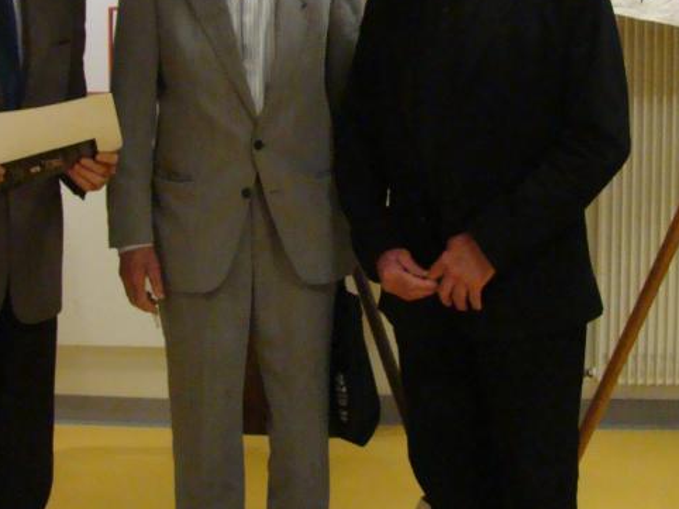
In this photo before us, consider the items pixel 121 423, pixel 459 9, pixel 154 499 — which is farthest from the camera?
pixel 121 423

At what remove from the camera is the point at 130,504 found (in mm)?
3047

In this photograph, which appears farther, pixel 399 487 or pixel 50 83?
pixel 399 487

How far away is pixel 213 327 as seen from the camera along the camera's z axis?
7.05ft

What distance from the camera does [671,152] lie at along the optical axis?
3.23 m

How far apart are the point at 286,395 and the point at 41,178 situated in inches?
28.3

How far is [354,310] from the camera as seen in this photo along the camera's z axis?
2.26m

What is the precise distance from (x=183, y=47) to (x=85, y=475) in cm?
172

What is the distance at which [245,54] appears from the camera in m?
2.07

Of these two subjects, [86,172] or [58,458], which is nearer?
[86,172]

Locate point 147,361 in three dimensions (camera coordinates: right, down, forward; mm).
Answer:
(-706, 386, 3704)

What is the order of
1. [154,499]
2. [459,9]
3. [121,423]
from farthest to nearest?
[121,423]
[154,499]
[459,9]

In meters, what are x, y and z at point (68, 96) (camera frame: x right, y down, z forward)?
(-0.57, -0.33, 2.06)

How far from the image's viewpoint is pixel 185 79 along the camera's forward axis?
2.05 metres

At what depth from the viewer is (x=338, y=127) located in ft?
6.81

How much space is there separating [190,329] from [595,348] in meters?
1.70

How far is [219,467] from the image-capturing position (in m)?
2.23

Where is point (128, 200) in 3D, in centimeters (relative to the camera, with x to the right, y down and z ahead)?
(-44, -11, 207)

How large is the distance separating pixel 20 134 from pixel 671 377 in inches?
94.3

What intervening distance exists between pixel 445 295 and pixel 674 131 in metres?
1.65

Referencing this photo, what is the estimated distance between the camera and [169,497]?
311cm

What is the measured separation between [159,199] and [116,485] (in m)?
1.37
